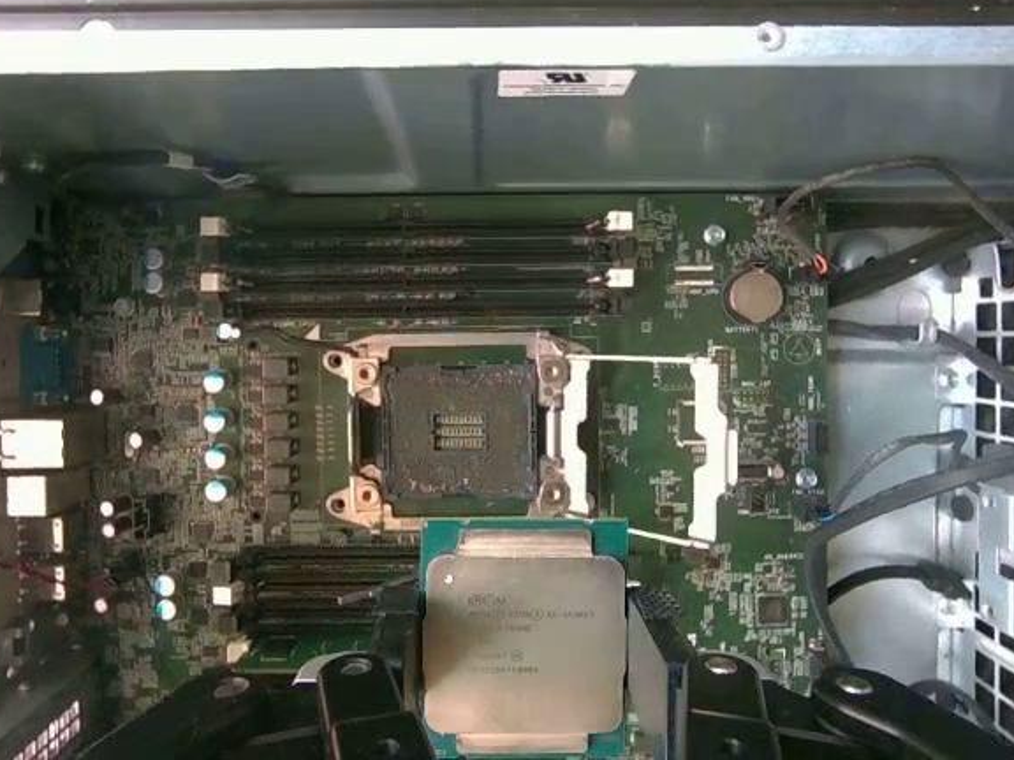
the dark square socket @ column 453, row 430 how wide
(Unit: m) Format: JSON

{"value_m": 0.058}

Camera-to-cpu @ column 523, row 641 range? (Unit: m) Format: JSON

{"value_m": 0.144}

Could you estimate how far the dark square socket @ column 453, row 430 is from the camera? (Unit: m) Format: JSON

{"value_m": 0.270}

